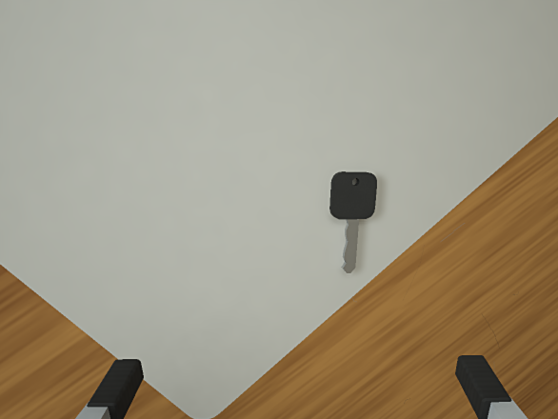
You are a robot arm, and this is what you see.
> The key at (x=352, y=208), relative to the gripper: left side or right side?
Easy: right.
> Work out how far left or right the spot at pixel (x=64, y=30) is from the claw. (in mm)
Estimate: 93mm left.
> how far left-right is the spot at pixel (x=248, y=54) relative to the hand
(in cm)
Maybe 2.3cm left.
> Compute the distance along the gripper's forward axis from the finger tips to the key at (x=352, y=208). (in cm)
Estimated 9.9cm.
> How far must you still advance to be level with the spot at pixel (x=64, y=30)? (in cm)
I'd say 7.8cm.
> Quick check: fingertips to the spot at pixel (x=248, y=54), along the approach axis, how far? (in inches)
3.8in more.
